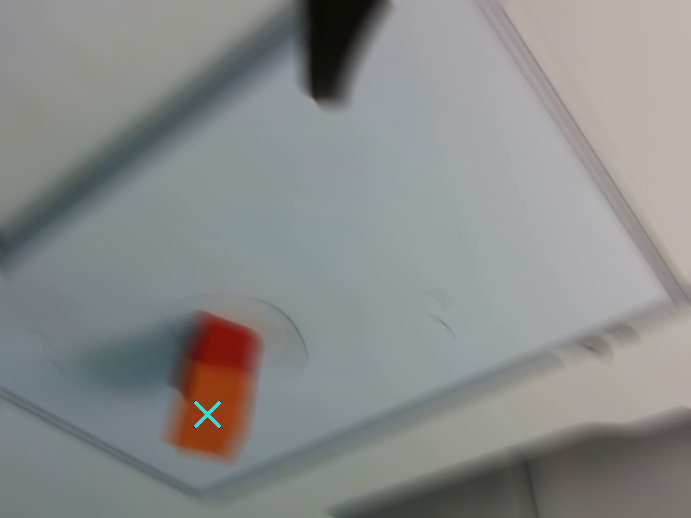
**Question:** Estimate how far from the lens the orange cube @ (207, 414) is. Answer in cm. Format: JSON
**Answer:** {"estimate_cm": 51.4}

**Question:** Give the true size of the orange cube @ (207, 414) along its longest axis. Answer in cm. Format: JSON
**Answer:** {"estimate_cm": 11.2}

